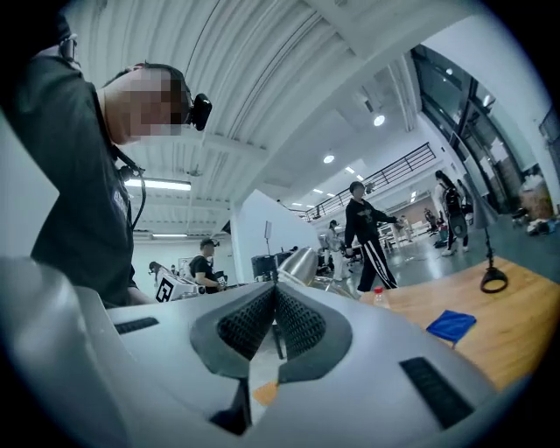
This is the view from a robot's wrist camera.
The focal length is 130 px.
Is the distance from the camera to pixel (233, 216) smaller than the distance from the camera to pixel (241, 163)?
No
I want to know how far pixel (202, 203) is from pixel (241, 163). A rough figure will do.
1.5 meters
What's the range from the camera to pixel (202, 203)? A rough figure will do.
2.9 meters
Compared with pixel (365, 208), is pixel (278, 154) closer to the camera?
No
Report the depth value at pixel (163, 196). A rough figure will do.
2.4 meters
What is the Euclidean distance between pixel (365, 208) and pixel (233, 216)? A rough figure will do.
2.7 meters
